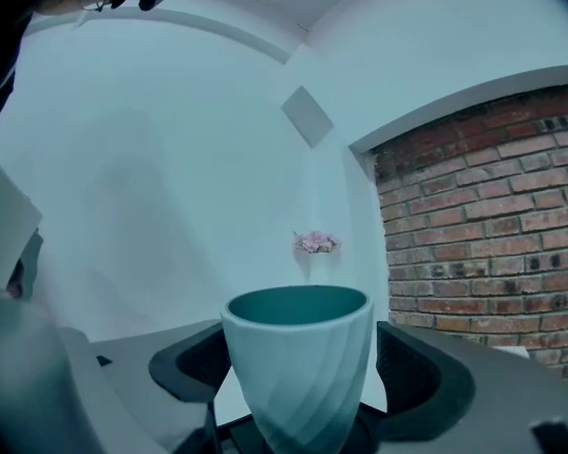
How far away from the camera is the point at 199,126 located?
43.4 centimetres

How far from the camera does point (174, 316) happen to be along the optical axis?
319 millimetres

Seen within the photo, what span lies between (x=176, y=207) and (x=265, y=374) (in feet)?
1.43

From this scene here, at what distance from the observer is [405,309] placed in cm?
42.1

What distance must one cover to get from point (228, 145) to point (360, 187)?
47.0 centimetres

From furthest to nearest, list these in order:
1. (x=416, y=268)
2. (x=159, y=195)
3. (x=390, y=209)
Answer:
(x=390, y=209) → (x=416, y=268) → (x=159, y=195)

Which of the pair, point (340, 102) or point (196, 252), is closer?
point (196, 252)

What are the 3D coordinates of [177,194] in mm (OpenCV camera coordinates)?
(-277, -86, 381)

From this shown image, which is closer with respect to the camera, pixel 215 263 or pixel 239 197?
pixel 215 263

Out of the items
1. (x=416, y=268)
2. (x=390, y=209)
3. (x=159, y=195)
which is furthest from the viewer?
(x=390, y=209)

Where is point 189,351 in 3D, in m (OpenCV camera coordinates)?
(-0.036, 0.045, 0.045)

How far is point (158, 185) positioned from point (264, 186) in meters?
0.30

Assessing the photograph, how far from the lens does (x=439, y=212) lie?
0.37 m

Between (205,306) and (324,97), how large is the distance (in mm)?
825

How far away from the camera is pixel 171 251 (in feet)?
1.15

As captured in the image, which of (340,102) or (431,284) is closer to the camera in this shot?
(431,284)

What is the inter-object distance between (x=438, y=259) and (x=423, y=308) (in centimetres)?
17.5

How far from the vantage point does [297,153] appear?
60.9 centimetres

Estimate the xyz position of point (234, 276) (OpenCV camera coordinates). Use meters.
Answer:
(-0.135, 0.131, 0.415)

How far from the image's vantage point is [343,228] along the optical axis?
47.9 centimetres

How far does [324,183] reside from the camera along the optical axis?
22.44 inches

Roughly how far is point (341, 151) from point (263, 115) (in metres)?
0.34

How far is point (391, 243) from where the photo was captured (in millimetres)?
510
